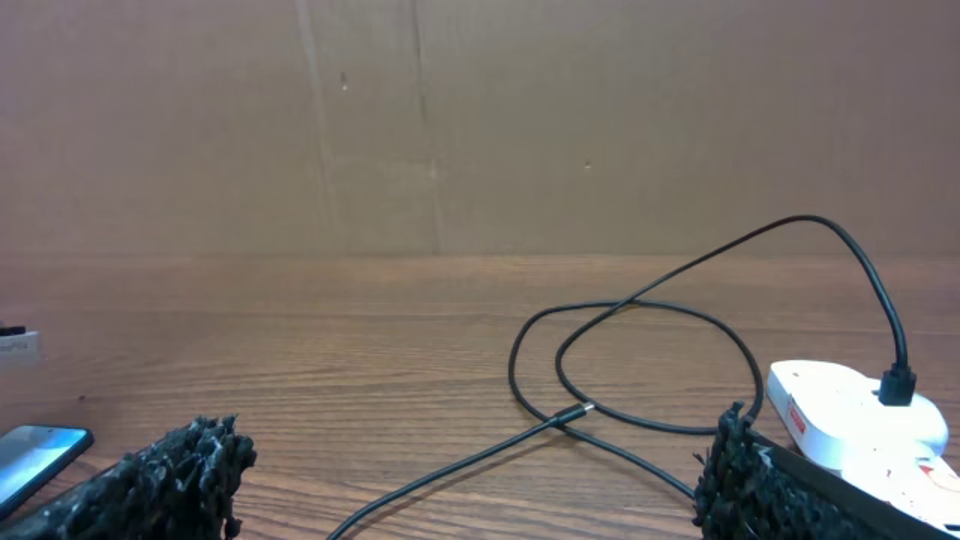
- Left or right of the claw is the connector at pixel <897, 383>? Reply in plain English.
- In the photo, the connector at pixel <897, 383> is found to the right of the gripper.
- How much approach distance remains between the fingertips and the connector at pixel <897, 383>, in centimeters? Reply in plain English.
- Ignoring sideways offset, the connector at pixel <897, 383> is ahead of the fingertips along the gripper's pointing direction by 14.3 cm.
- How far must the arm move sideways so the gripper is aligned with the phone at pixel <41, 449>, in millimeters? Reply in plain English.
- Measured sideways from the fingers, the position of the phone at pixel <41, 449> is 328 mm to the left.
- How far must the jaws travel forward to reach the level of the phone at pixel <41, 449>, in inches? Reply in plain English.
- Along the tool axis, the phone at pixel <41, 449> sits beyond the tool tip by 7.8 in.
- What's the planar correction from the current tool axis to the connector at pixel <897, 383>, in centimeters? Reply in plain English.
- Aligning the claw with the connector at pixel <897, 383> in the gripper's frame takes 22.9 cm to the right and 9.5 cm down.
